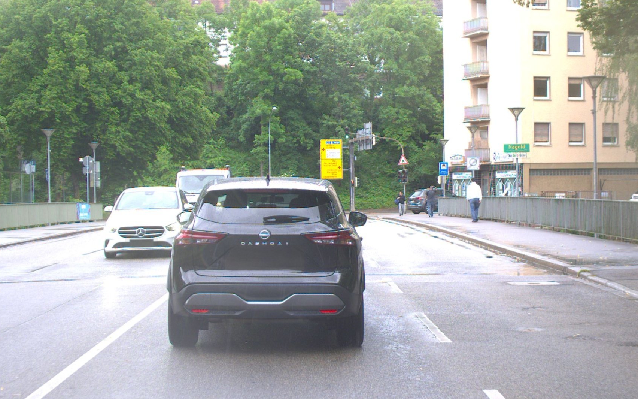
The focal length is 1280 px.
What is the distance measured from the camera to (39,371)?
10722 mm

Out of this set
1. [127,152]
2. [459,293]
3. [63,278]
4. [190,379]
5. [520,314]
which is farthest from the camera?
[127,152]

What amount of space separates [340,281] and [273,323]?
675 mm

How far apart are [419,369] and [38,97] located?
228 ft

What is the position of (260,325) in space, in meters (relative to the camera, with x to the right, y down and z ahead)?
(-0.51, 1.08, 11.06)

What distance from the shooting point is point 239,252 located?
11128mm

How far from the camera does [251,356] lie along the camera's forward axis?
11252 millimetres

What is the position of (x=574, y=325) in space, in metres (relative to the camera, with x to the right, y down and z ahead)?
(2.83, 1.38, 14.18)

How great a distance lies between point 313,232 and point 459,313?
4.93 metres

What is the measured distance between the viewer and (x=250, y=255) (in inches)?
434

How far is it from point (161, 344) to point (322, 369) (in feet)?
7.06

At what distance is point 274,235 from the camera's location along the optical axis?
1105 centimetres

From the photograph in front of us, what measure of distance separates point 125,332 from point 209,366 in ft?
8.43

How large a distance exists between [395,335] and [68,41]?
6845 cm

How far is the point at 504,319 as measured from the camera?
15.1 m

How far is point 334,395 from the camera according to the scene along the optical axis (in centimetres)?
944

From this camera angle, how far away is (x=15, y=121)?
68.3m

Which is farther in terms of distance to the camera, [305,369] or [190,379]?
[305,369]

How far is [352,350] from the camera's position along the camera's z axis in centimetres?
1115

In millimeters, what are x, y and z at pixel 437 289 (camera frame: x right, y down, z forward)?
(1772, 1329, 19217)

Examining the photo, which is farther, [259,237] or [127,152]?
[127,152]

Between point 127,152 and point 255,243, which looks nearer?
point 255,243

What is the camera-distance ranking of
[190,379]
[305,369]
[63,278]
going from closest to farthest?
[190,379], [305,369], [63,278]
